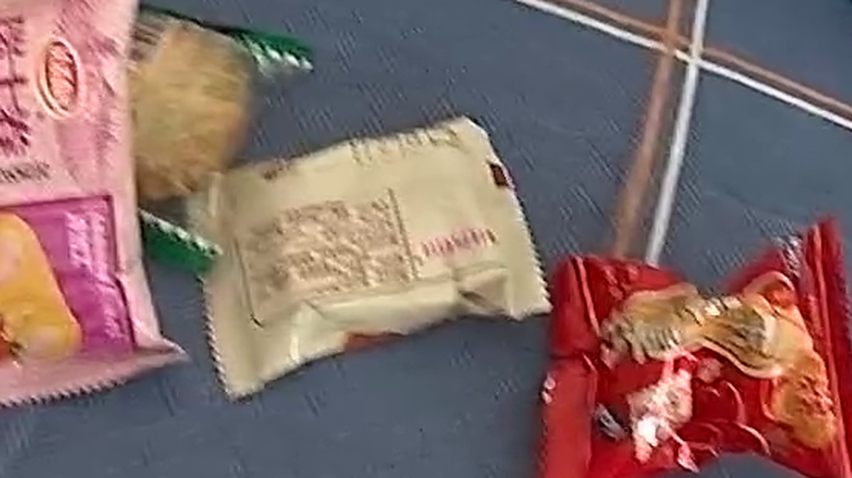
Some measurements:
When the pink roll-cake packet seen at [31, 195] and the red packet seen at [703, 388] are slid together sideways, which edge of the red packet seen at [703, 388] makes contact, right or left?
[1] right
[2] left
2
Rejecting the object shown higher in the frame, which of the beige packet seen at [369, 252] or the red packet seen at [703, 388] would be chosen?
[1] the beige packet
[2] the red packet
2
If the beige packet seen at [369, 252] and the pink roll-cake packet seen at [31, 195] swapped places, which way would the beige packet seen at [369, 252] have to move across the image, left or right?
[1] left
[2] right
1
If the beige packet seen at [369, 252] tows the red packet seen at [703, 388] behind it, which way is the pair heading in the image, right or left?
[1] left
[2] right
1
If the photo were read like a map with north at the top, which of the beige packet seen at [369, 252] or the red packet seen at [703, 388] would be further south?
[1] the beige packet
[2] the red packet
2
